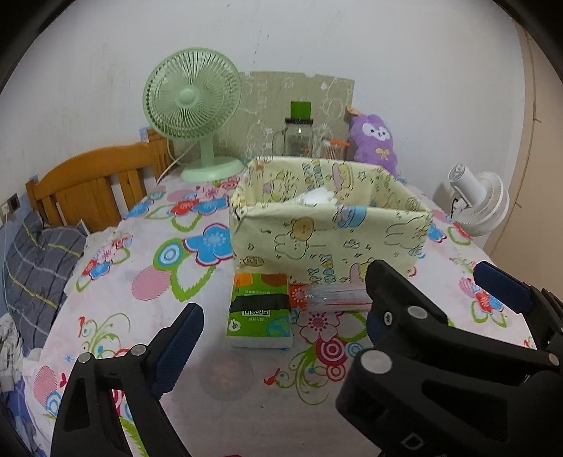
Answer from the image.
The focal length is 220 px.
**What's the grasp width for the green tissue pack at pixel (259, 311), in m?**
I'd put it at 0.052m.

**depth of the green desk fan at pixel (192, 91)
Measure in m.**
About 0.312m.

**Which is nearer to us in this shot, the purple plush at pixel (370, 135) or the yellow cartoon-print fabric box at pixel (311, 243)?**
The yellow cartoon-print fabric box, it seems.

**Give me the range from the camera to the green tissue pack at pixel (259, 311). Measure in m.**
Close to 0.176m.

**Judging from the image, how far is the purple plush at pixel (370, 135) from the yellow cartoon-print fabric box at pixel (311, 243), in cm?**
49.7cm

